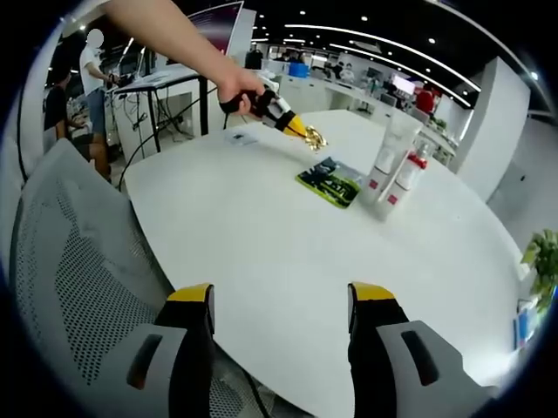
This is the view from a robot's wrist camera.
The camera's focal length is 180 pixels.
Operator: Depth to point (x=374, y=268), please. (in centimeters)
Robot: 24.0cm
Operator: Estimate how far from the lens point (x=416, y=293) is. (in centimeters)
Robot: 21.0cm
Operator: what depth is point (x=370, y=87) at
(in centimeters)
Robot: 377.3cm
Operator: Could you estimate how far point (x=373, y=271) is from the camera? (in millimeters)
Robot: 237mm
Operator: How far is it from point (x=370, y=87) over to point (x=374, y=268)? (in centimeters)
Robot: 532.2cm
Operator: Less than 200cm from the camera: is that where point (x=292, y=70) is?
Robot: no
